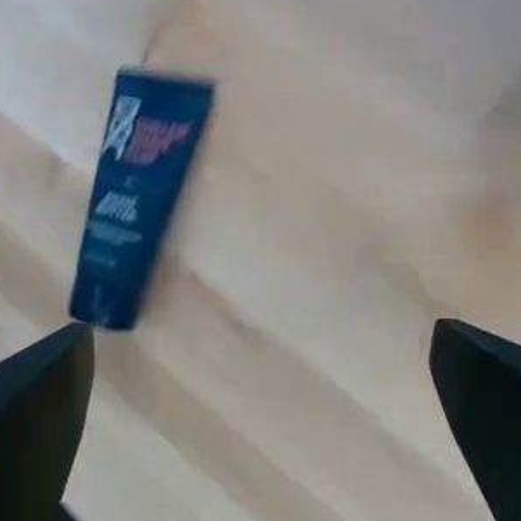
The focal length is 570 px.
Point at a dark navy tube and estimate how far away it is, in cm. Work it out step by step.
Location: (161, 102)
Edge pixels: (112, 330), (167, 74)
Size in pixels = √((167 - 112)² + (330 - 74)²) = 262 px
Physical size ≈ 10.2 cm
Depth = focal length × physical size / size in pixels = 570 × 10.2 / 262 = 22.2 cm
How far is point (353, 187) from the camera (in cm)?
20.1
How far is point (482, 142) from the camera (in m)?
0.182
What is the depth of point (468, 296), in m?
0.189
